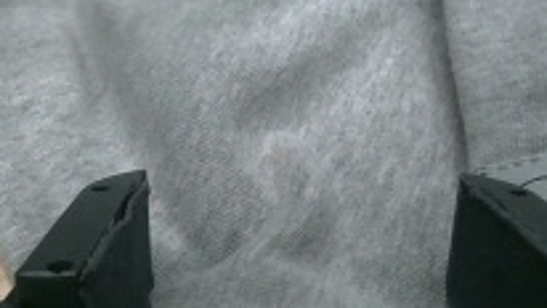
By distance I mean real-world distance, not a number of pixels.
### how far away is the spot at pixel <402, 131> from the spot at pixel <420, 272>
I'd say 4.0 centimetres.

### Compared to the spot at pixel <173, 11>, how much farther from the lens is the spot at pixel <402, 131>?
The gap is 2.0 centimetres.

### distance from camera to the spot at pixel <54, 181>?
It's 9.2 centimetres away.

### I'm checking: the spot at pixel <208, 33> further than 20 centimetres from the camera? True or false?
false

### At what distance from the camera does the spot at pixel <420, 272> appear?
It's roughly 9.7 centimetres from the lens.

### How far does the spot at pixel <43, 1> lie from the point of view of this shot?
Its depth is about 11.2 centimetres.

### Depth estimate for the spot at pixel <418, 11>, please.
14.9 centimetres from the camera.

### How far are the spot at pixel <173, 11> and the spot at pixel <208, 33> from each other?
Looks like 0.8 centimetres.

